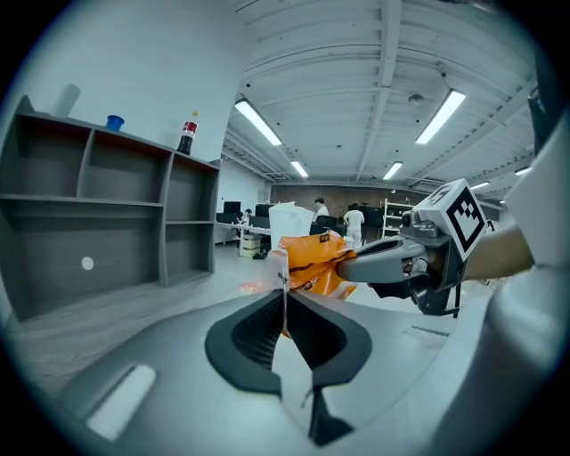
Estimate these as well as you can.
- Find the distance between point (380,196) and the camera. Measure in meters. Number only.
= 4.058
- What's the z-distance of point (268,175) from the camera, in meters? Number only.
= 4.840
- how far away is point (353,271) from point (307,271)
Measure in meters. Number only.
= 0.052
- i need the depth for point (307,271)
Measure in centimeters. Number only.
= 13.7
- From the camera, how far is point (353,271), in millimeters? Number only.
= 136
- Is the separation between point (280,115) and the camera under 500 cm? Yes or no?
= yes
